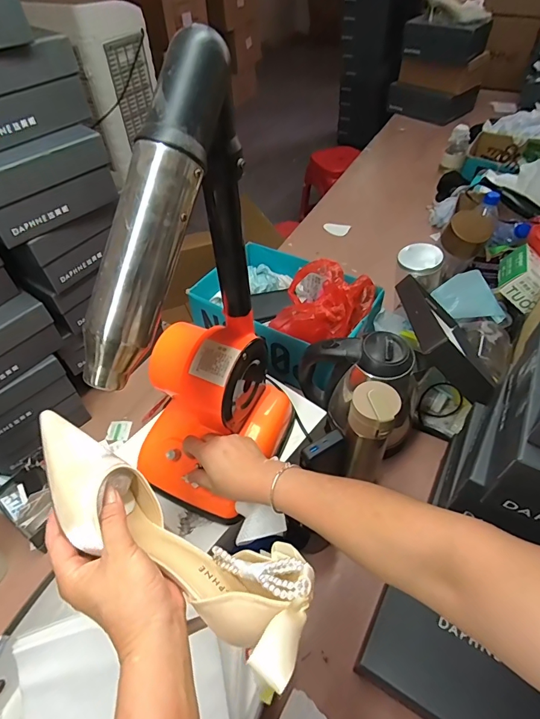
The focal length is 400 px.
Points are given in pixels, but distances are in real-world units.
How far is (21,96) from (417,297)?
63.1 cm

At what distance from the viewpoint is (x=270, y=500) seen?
1.464 feet

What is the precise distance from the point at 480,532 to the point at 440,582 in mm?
52

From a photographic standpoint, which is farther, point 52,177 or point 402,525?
point 52,177

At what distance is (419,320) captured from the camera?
2.074 feet

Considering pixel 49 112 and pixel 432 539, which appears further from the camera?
pixel 49 112

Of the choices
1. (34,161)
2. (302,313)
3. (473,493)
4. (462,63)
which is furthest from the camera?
(462,63)

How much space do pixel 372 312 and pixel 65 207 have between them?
56.1cm

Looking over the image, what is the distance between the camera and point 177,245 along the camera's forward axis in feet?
1.083

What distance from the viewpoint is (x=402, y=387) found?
61.7 cm

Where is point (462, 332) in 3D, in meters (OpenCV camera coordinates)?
(0.392, -0.056, 0.818)

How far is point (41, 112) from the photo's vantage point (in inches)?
20.72

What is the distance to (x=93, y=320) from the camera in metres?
0.308

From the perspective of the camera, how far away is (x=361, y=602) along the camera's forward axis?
57.0 centimetres

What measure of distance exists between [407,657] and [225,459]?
309mm

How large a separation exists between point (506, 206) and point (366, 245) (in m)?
0.356

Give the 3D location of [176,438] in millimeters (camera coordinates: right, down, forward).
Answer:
(-131, 111, 565)

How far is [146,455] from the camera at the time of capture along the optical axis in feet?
1.905

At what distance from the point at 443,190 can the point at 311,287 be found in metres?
0.652

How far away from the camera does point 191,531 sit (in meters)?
0.555

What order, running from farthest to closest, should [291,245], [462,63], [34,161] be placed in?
[462,63] → [291,245] → [34,161]

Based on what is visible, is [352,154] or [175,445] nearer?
[175,445]

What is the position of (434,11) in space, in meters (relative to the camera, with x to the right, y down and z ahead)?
(0.640, -1.356, 1.565)
